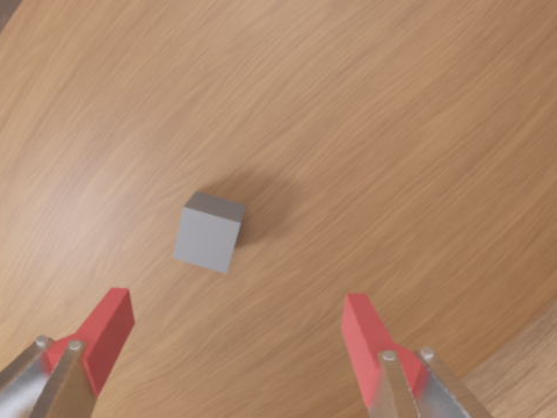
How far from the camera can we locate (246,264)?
36.1 cm

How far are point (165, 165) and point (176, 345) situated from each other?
0.709 feet

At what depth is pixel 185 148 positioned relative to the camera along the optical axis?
323mm

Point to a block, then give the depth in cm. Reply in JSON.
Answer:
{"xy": [208, 231], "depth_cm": 29.7}

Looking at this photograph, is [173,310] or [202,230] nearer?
[202,230]

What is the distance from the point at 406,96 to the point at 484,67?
93mm

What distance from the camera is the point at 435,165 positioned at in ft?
1.080

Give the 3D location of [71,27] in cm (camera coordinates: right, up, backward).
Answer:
(-20.3, 18.0, -28.2)

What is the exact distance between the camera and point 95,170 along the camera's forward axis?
329 mm

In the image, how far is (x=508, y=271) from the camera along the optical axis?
36.9 centimetres

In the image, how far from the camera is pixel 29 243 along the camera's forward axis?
1.165 ft

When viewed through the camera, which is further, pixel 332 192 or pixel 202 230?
pixel 332 192

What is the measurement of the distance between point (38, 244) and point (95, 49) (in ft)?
0.761

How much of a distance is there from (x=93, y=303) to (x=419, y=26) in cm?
46.1

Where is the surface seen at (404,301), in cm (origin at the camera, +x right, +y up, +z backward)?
(14.2, -10.3, -37.8)

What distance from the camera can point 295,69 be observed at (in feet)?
0.990

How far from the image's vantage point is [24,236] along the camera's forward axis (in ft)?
1.156
